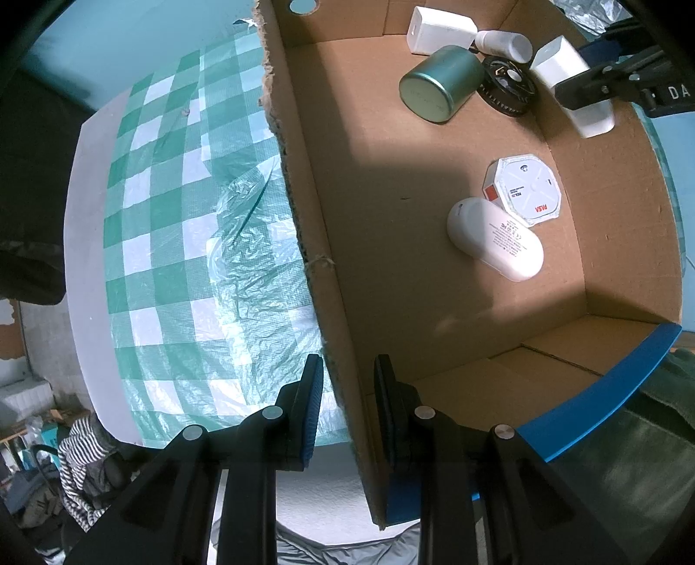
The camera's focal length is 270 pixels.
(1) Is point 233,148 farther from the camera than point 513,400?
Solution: yes
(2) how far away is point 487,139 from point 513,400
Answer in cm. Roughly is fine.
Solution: roughly 19 centimetres
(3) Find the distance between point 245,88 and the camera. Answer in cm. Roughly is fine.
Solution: roughly 17 centimetres
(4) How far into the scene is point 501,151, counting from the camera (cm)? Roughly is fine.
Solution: roughly 17 centimetres
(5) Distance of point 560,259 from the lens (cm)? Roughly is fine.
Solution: roughly 17 centimetres
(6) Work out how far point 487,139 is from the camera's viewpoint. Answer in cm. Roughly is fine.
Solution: roughly 17 centimetres
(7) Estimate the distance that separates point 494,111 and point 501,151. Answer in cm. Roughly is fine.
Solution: roughly 4 centimetres
